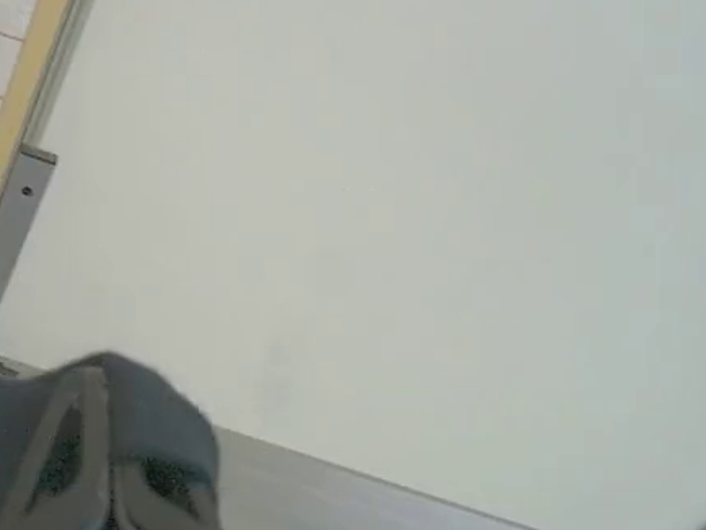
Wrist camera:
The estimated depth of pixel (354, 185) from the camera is 92 centimetres.
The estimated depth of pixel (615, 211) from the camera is 101 centimetres.
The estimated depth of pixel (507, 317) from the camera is 107 centimetres.
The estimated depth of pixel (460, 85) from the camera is 89 centimetres.
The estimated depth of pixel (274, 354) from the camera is 103 centimetres.
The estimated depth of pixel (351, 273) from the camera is 98 centimetres.
